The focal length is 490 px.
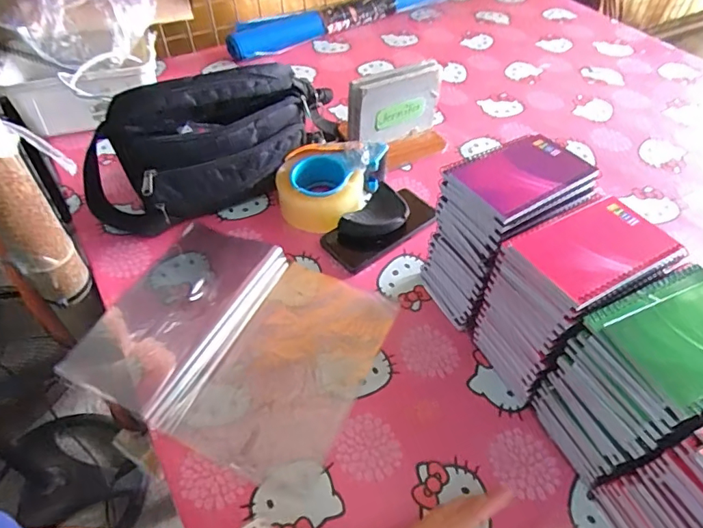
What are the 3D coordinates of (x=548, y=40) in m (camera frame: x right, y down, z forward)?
(0.435, -0.493, 1.075)

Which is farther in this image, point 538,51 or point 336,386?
point 538,51

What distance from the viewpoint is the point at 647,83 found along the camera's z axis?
953mm

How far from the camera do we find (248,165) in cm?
64.1

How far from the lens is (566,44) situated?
1.050m

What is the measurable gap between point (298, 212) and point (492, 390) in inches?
13.30

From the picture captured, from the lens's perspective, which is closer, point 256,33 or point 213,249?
point 213,249

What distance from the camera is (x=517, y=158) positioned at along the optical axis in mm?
515

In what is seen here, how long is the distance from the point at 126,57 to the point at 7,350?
54.6cm

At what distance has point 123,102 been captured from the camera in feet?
1.910

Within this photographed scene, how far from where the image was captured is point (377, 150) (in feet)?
2.322

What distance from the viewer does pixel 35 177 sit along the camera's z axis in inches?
19.98

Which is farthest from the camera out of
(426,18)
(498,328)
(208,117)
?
(426,18)

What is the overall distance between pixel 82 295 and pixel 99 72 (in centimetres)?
36.8

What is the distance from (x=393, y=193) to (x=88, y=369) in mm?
442

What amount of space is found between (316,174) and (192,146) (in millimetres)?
171

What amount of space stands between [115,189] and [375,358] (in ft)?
1.639

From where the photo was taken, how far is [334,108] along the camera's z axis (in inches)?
34.71

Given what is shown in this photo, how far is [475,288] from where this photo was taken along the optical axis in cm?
52.9

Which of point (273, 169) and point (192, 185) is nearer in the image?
point (192, 185)

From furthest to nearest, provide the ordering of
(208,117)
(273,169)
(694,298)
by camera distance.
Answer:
1. (273,169)
2. (208,117)
3. (694,298)

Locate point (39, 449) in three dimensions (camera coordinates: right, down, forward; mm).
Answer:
(-818, 486, 1278)

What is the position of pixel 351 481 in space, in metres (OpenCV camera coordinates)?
(0.000, 0.210, 0.469)
